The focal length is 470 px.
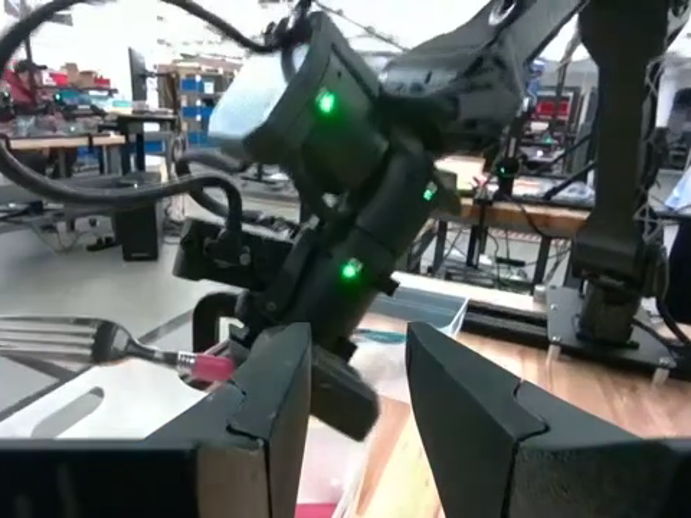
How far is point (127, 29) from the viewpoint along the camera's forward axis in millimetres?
4818

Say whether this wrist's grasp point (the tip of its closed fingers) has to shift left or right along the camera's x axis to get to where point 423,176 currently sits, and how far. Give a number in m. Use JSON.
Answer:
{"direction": "right", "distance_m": 0.036}

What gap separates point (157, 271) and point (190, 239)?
3249 millimetres

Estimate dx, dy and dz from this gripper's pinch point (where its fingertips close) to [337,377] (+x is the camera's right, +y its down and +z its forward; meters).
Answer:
(-0.008, 0.027, 0.075)

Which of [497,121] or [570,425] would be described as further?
[497,121]

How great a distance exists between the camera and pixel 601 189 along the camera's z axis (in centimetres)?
48.8

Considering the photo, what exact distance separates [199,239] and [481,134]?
0.16m

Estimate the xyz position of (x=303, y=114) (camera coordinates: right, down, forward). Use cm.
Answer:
(-1.8, -6.2, 19.9)

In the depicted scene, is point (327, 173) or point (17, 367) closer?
point (327, 173)

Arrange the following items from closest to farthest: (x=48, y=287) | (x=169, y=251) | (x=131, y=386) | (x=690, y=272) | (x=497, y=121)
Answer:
1. (x=497, y=121)
2. (x=131, y=386)
3. (x=690, y=272)
4. (x=48, y=287)
5. (x=169, y=251)

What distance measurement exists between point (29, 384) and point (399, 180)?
6.995 feet

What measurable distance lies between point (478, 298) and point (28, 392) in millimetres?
1883

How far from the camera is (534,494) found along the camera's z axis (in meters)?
0.06

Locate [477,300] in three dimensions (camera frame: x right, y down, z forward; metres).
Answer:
(0.185, 0.058, 0.670)

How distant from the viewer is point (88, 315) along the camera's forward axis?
8.094 feet

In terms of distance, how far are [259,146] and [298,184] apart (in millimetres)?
34

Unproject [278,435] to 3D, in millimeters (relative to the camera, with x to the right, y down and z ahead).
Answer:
(-9, 24, 62)

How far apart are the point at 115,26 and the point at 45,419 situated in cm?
560.2

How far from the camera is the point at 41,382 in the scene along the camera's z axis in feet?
6.07

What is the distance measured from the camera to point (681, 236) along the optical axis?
59.44 inches

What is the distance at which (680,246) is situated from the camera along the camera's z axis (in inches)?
59.87

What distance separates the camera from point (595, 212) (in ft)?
1.66

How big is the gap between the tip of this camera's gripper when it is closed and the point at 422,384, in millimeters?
20

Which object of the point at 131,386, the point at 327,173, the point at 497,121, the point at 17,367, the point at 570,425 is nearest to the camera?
the point at 570,425

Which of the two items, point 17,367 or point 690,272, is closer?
point 690,272

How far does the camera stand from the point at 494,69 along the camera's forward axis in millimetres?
249

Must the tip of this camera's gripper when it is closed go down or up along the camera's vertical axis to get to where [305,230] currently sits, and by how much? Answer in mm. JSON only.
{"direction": "up", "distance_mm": 35}
